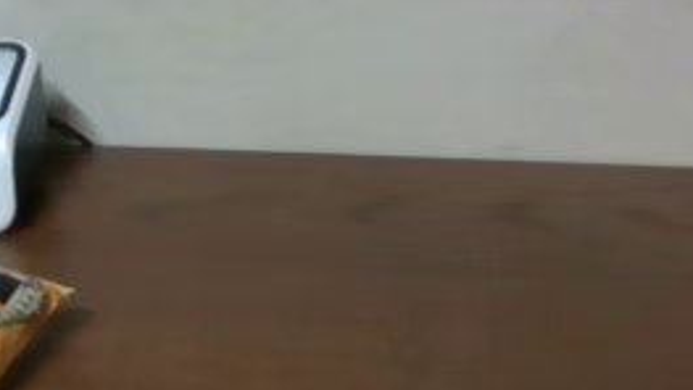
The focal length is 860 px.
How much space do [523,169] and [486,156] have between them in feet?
0.092

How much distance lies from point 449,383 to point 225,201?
21.1 cm

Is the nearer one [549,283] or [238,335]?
[238,335]

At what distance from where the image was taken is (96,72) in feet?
1.937

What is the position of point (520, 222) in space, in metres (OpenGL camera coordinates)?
(0.099, -0.018, -0.534)

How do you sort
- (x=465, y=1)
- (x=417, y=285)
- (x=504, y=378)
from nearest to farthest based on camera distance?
(x=504, y=378), (x=417, y=285), (x=465, y=1)

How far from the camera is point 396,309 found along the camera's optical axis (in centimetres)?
44.0

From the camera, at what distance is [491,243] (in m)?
0.508

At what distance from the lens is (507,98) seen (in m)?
0.599

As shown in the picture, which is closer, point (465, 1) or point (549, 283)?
point (549, 283)

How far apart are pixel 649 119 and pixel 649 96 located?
16 mm

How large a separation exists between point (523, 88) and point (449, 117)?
0.049 m

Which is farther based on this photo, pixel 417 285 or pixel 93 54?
pixel 93 54

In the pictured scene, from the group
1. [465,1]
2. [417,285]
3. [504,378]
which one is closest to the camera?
[504,378]

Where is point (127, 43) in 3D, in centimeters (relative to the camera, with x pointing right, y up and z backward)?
(-15.1, 10.4, -58.2)

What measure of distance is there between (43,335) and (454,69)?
1.060ft

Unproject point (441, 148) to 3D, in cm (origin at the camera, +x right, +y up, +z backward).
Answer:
(6.1, 3.0, -61.4)

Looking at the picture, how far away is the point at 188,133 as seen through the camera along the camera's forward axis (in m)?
0.610

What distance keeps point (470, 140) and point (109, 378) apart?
12.77 inches

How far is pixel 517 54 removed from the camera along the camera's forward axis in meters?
0.585

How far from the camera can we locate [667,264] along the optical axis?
1.630 ft

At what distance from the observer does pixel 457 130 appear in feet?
1.996

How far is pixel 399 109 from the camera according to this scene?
60.2 centimetres
